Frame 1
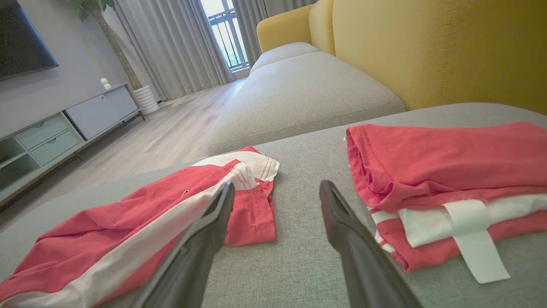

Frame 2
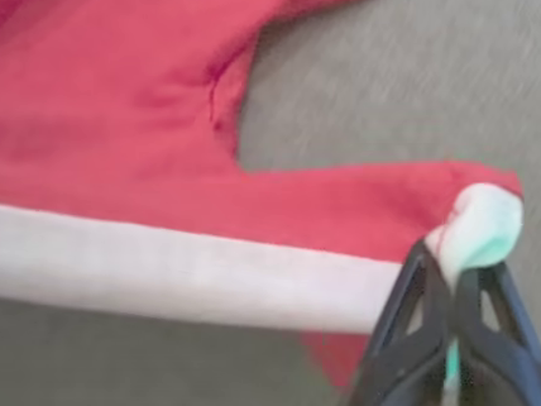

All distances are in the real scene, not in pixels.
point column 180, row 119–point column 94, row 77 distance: 0.04 m.
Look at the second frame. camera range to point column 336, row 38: 0.28 m.
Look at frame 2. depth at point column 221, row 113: 0.25 m.
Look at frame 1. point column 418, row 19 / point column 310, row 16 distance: 2.04 m.
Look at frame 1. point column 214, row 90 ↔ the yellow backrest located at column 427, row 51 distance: 3.19 m.
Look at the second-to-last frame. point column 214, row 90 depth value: 3.21 m.
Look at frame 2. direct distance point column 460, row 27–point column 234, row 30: 0.10 m.
